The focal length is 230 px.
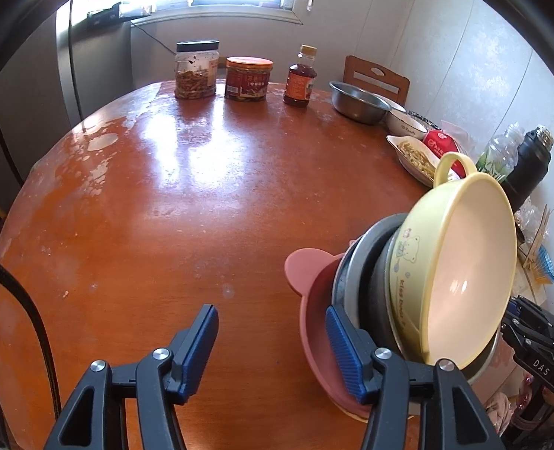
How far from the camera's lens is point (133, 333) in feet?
0.452

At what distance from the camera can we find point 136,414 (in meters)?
0.097

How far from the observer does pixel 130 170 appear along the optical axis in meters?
0.253

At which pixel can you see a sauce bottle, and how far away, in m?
(300,77), 0.421 m

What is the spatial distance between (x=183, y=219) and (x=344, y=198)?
19.4 centimetres

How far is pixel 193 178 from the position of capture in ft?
0.851

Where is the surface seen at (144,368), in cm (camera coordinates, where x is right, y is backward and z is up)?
(-4.8, -6.0, -5.0)

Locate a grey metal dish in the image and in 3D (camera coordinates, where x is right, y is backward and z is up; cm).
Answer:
(366, 258), at (5.2, -12.5, -1.8)

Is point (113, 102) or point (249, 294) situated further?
point (113, 102)

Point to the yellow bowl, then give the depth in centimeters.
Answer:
[462,265], 11.1 centimeters

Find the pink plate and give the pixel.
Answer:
(313, 317)

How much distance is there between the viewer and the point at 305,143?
0.362 m

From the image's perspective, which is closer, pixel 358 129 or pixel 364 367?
pixel 364 367

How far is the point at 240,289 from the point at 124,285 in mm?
104

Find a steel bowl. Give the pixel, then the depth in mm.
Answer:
[358, 102], 444 mm

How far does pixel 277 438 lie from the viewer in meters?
0.108

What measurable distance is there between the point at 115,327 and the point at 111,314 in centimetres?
1.2

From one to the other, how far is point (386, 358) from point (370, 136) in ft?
1.601

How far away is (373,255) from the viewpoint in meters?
0.126

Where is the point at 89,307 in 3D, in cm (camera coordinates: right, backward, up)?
(-16.4, -13.8, -6.7)

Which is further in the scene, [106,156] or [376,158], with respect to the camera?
[376,158]

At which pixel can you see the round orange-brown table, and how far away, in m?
(172,198), 0.233 m

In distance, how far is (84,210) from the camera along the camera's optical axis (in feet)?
0.655
